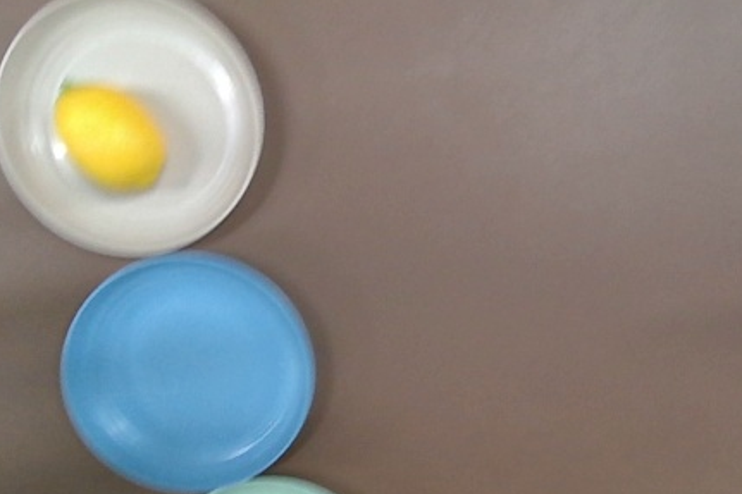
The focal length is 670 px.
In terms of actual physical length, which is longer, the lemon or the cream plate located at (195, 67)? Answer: The cream plate.
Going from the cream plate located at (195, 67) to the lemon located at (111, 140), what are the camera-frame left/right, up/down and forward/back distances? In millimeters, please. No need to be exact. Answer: 52 millimeters left, 61 millimeters down, 26 millimeters back.
